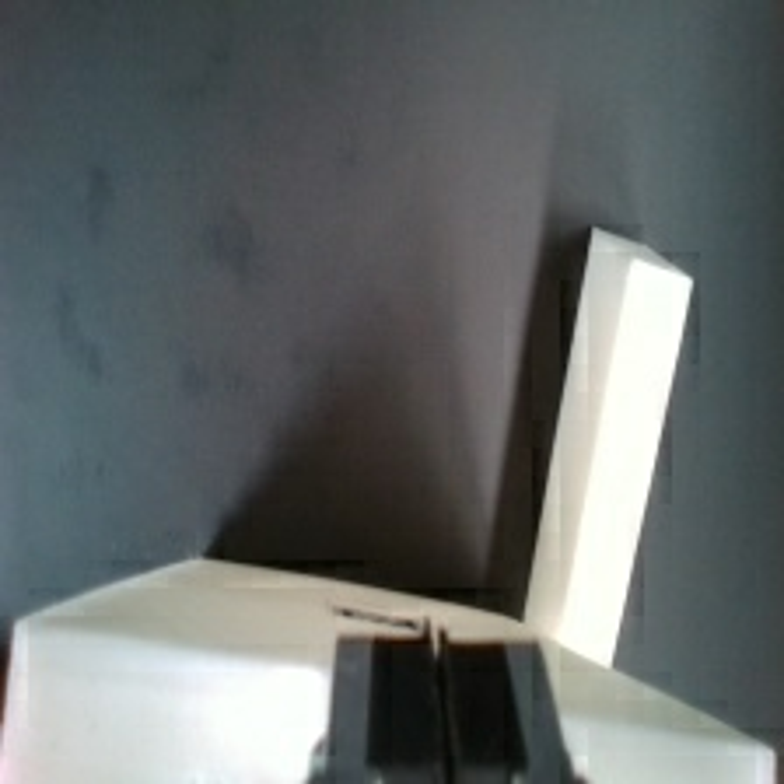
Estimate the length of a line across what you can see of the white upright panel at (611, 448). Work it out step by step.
True size ≈ 3.5 cm
Edges: (555, 438), (655, 456)
Size in the image = √((655 − 555)² + (456 − 438)²) = 102 px
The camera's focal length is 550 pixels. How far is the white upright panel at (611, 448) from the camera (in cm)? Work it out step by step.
Depth = focal length × true size / size in the image = 550 × 3.5 / 102 = 18.9 cm
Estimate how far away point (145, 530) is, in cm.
20.6
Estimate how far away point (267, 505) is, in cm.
20.8
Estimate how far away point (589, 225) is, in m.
0.20
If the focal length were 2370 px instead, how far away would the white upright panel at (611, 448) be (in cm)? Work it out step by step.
Depth = focal length × true size / size in the image = 2370 × 3.5 / 102 = 81.3 cm
